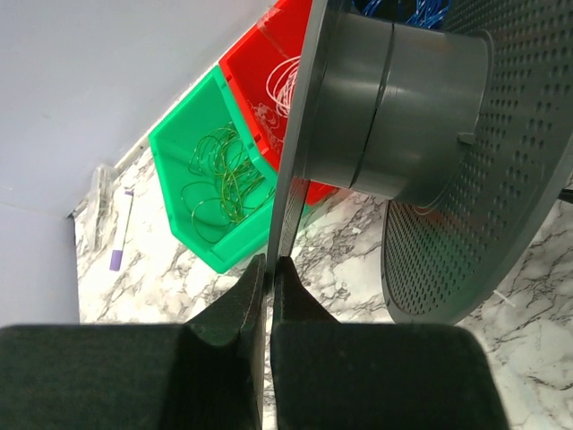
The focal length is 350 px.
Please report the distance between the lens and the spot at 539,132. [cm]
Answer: approximately 10.2 centimetres
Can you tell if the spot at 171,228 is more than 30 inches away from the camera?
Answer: no
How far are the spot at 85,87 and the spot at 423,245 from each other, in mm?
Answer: approximately 515 millimetres
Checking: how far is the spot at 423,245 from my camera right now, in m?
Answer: approximately 0.163 metres
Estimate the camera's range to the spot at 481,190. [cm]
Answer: approximately 12.4 centimetres
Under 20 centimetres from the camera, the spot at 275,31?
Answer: no
